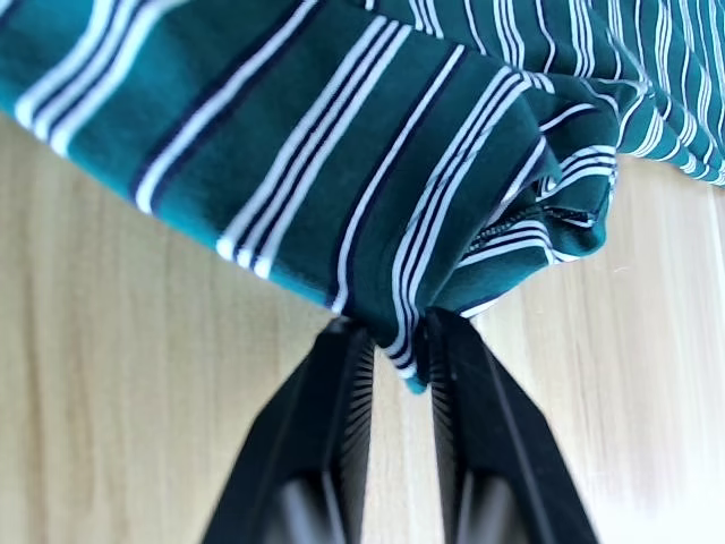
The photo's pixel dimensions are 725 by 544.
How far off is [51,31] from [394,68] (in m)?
0.081

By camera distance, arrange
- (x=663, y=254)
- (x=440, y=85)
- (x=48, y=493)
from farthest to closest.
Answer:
(x=663, y=254) > (x=440, y=85) > (x=48, y=493)

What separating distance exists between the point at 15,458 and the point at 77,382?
0.060ft

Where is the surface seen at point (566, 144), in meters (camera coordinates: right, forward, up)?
(0.076, 0.134, 0.057)

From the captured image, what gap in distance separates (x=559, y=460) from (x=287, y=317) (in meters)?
0.068

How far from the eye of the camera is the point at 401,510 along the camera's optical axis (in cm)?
10.5

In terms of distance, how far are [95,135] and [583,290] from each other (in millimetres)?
180

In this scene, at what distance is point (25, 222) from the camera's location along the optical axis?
73 millimetres

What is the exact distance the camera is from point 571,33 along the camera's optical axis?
0.141 m

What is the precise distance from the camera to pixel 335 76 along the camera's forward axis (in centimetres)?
9.2

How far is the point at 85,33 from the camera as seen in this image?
7.4cm

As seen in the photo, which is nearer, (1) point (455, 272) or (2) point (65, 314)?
(2) point (65, 314)

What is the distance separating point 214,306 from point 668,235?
0.243m

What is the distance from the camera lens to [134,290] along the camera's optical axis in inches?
3.18

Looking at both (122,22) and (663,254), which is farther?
(663,254)

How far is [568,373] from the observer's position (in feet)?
0.497

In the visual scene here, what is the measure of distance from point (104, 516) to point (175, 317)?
4.6 cm

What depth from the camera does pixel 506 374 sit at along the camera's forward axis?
0.067m

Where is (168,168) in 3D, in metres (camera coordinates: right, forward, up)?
(-0.046, 0.079, 0.028)

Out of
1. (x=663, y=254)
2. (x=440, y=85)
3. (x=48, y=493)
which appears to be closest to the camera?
(x=48, y=493)

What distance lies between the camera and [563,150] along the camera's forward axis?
0.133 metres

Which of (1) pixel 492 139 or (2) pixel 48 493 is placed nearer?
(2) pixel 48 493

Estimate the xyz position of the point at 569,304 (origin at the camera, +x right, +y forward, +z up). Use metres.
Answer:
(0.087, 0.150, -0.006)
